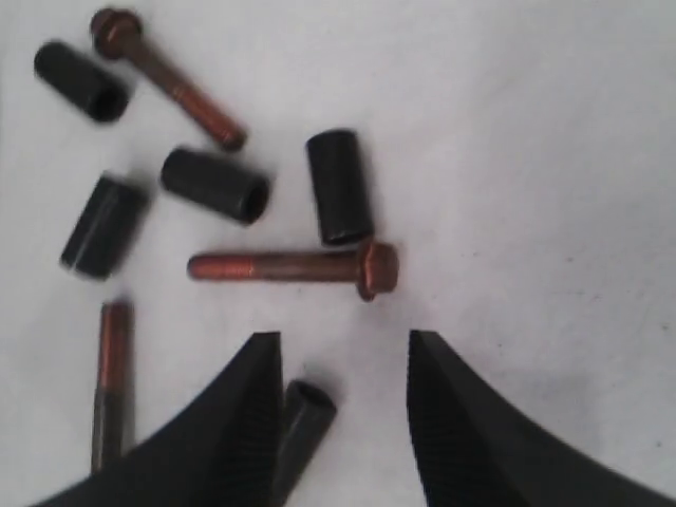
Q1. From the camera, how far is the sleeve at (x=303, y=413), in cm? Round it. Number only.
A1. 16

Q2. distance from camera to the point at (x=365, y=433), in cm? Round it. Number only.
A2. 17

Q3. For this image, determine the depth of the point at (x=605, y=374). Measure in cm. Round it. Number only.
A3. 15

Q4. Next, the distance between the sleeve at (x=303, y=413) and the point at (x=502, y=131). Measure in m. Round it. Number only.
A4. 0.11

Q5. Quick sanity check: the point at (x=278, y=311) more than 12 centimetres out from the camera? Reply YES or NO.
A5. YES

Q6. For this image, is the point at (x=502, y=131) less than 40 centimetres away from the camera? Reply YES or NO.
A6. YES

